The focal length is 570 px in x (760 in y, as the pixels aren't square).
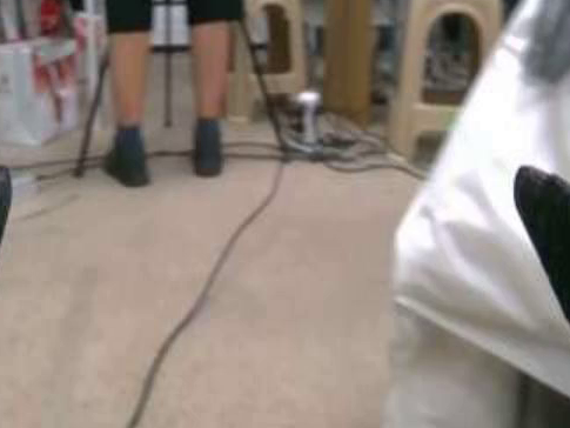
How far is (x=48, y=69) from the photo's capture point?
1950 millimetres

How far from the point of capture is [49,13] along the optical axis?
3082 mm

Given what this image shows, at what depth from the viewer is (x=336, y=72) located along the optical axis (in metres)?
2.481

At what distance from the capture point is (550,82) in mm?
525

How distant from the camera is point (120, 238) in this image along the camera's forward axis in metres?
1.331

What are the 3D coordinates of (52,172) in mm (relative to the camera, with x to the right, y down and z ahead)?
(-721, -97, 1706)

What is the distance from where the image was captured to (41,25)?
119.80 inches

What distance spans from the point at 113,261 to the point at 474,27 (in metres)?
1.352

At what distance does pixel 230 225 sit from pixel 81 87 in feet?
3.400

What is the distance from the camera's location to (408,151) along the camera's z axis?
78.67 inches

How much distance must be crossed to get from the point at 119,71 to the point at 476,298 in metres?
1.374

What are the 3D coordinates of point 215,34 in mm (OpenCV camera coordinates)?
(-213, -416, 1737)

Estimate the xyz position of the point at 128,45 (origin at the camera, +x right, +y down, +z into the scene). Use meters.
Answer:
(-0.466, -0.380, 1.661)

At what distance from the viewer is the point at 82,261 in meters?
1.228

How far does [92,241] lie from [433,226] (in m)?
0.939

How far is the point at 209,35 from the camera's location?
68.34 inches

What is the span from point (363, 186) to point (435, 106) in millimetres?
471
